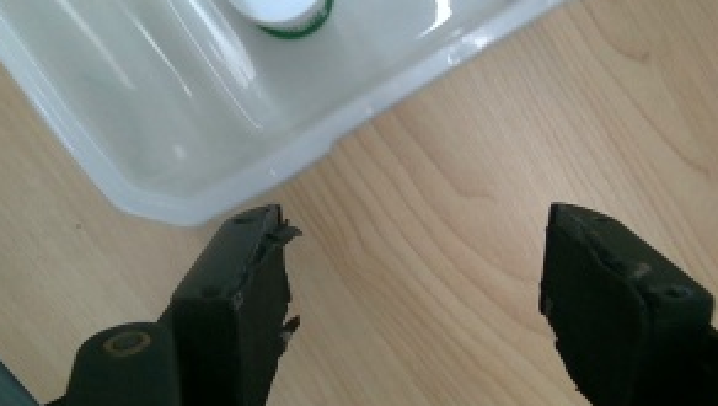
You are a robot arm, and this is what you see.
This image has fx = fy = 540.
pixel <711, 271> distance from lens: 0.266m.
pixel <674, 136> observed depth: 0.253m.
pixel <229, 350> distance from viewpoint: 0.071m.
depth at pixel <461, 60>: 0.125m.
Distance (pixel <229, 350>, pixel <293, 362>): 0.214m.
